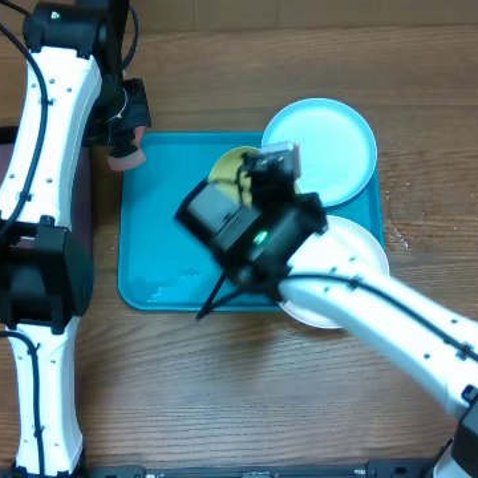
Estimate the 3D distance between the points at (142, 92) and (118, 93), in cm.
6.4
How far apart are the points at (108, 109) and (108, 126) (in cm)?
4.0
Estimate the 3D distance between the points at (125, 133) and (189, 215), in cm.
22.0
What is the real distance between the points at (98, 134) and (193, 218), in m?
0.223
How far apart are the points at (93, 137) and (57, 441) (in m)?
0.363
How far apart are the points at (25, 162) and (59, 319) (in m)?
0.151
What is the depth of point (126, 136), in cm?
77.8
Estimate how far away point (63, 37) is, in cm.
58.5
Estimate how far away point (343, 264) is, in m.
0.501
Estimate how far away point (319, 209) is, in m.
0.669
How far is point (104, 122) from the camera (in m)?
0.743
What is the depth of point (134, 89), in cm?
77.3
